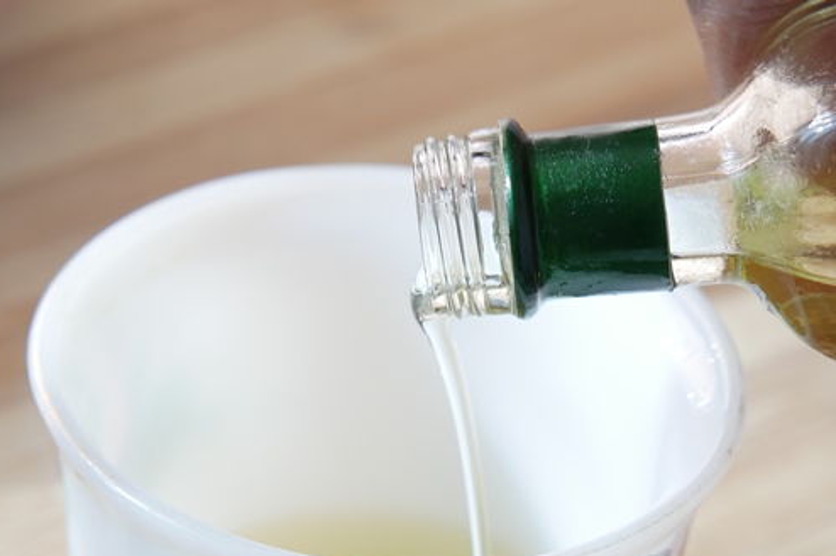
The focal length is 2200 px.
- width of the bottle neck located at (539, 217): 1.9 cm
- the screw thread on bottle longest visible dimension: 2.1 cm
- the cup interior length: 9.8 cm
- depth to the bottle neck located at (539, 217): 24.2 cm
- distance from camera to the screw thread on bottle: 25.4 cm
